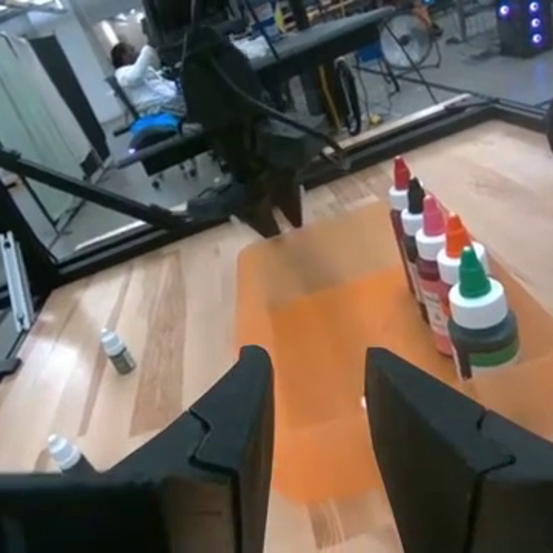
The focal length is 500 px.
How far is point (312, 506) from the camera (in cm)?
29.5
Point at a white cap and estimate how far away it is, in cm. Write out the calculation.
Position in the image: (480, 314)
Opposite edges: (450, 310), (506, 300)
Size in the image = sqrt((506 - 450)^2 + (310 - 300)^2) = 57 px
True size ≈ 2.7 cm
Distance = focal length * true size / size in the image = 500 * 2.7 / 57 = 23.7 cm
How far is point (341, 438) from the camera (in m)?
0.26
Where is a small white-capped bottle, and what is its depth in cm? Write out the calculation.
Position in the image: (114, 347)
Opposite edges: (103, 329), (130, 372)
Size in the image = sqrt((130 - 103)^2 + (372 - 329)^2) = 51 px
True size ≈ 5.0 cm
Distance = focal length * true size / size in the image = 500 * 5.0 / 51 = 49.0 cm
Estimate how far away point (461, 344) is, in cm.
26.0
